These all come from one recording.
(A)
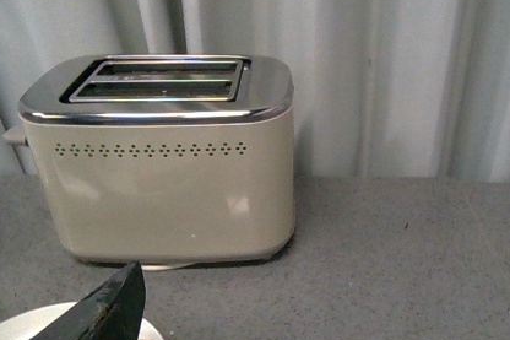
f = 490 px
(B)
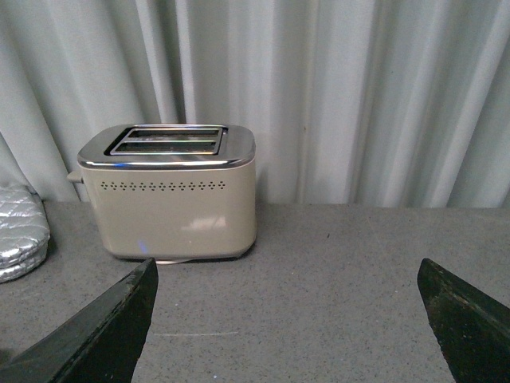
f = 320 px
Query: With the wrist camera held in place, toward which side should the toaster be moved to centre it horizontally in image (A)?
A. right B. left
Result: A.
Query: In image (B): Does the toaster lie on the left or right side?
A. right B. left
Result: B.
